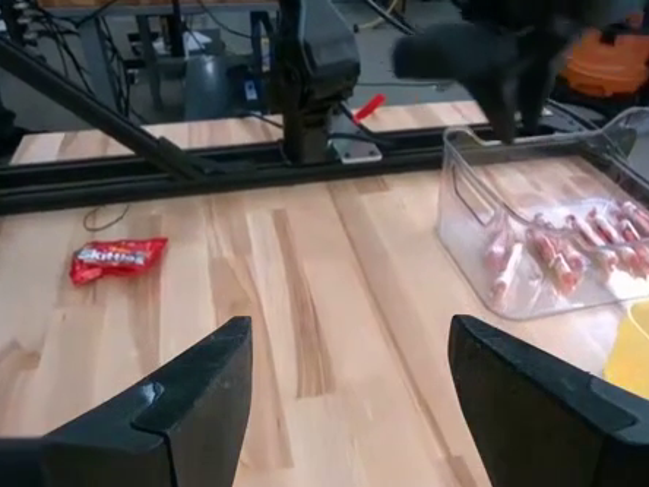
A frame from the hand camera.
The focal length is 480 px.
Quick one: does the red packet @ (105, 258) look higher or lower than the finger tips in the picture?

Higher

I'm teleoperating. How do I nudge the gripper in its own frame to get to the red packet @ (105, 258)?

8.1 inches left, then 3.8 inches down, then 12.2 inches forward

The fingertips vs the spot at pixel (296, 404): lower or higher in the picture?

Higher

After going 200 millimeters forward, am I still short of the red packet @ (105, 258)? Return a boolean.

True

